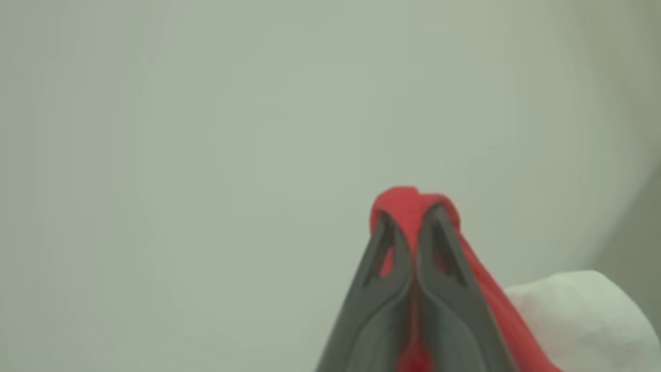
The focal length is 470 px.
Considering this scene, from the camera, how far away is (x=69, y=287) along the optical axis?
42.4cm

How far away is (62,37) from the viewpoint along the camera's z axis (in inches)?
17.31

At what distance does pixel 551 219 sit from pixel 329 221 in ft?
1.386

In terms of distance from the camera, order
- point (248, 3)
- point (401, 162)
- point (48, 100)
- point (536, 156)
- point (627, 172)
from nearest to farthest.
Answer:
point (48, 100)
point (248, 3)
point (401, 162)
point (536, 156)
point (627, 172)

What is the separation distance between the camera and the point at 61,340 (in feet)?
1.366

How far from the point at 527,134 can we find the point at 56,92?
2.109ft

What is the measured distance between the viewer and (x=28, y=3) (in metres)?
0.430

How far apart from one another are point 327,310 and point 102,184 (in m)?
0.254

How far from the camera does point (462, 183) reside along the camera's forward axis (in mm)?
656

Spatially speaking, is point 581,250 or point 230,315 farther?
point 581,250

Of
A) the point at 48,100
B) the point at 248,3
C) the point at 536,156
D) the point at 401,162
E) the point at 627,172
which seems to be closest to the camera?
the point at 48,100

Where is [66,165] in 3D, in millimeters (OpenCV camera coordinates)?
(-220, -18, 433)

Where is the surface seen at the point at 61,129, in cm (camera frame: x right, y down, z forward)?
(-22.6, -4.9, 43.4)

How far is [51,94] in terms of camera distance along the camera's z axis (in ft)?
1.417

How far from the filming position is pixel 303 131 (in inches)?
21.47

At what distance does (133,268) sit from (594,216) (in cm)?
74.7

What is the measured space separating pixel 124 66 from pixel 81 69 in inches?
1.39

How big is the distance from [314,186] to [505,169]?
0.334 meters

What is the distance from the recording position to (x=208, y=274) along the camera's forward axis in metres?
0.478

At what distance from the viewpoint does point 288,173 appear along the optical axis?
1.744 feet

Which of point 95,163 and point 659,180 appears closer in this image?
point 95,163

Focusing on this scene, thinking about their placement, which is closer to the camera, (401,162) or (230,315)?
(230,315)

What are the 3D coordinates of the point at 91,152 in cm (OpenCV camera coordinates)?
(-20.5, -3.0, 44.2)
